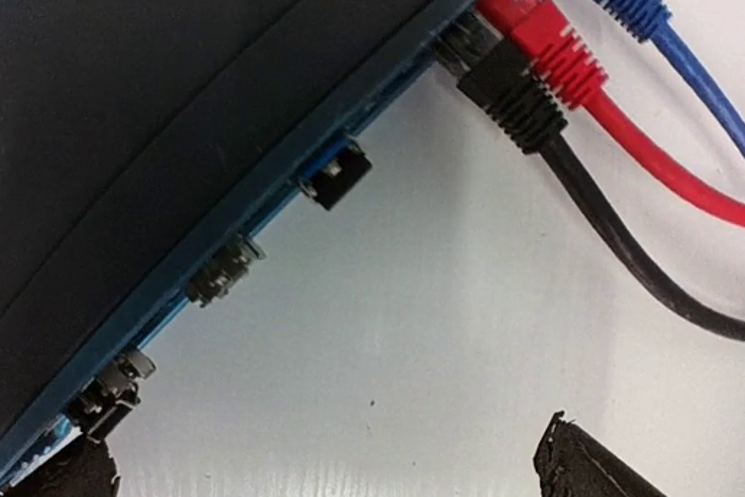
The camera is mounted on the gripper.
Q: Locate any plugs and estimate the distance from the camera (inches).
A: (549, 41), 4 inches
